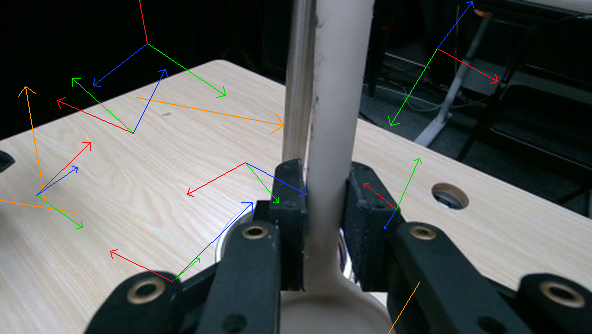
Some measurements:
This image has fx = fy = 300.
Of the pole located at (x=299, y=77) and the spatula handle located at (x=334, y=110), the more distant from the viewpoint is the pole.
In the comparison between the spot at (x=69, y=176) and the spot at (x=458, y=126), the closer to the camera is the spot at (x=69, y=176).
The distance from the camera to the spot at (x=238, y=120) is 510mm.
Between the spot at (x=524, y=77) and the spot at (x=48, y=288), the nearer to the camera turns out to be the spot at (x=48, y=288).
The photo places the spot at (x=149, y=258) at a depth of 317mm.
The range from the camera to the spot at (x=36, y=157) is 415mm.
